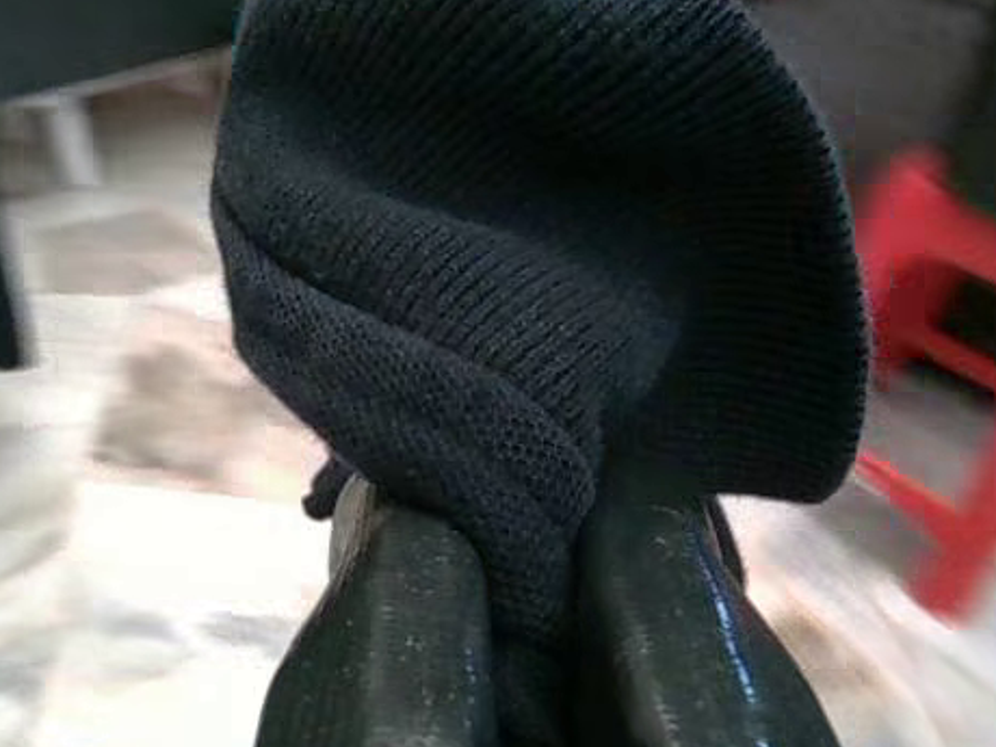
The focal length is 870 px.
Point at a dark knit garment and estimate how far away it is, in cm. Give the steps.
Position in the image: (533, 221)
Edge pixels: (357, 469), (852, 257)
Span in pixels = √((852 - 357)² + (469 - 257)²) = 538 px
Real span ≈ 4.9 cm
Distance from the camera = focal length · real span / span in pixels = 870 · 4.9 / 538 = 7.9 cm
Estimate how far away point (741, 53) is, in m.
0.071
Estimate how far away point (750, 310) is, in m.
0.084
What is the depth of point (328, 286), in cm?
8.0
